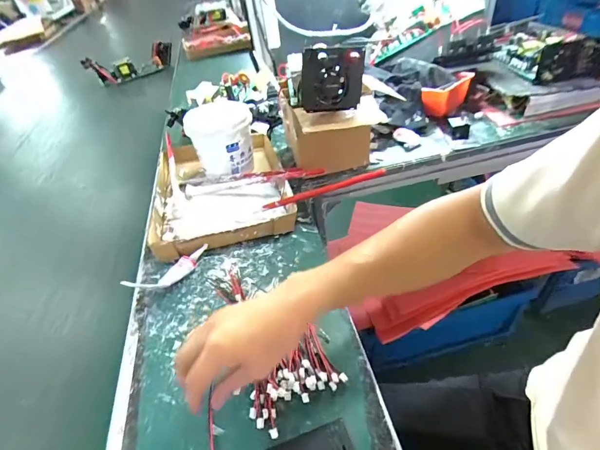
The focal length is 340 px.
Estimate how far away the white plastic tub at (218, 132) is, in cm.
68.9
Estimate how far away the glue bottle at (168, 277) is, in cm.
50.2
